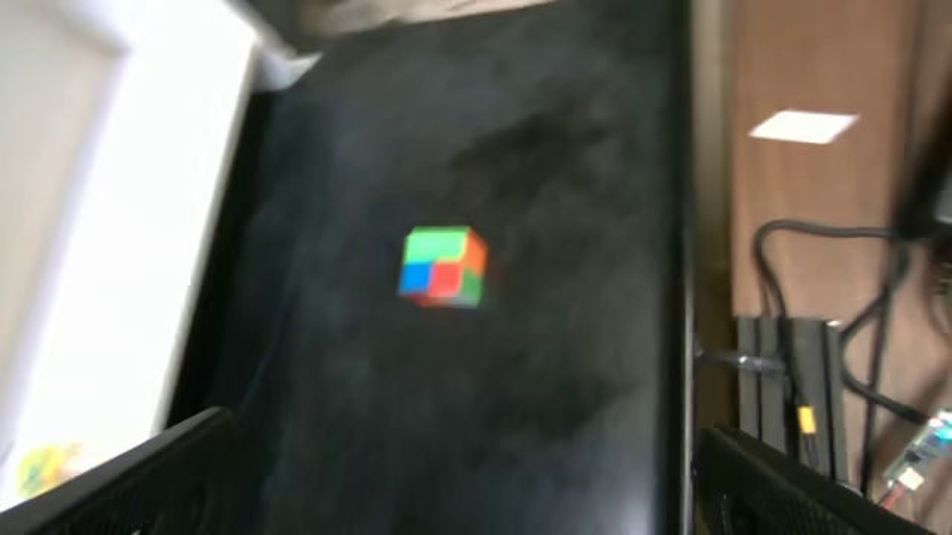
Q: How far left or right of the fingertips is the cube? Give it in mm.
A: left by 28
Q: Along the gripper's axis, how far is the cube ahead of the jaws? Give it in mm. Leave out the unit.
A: 271
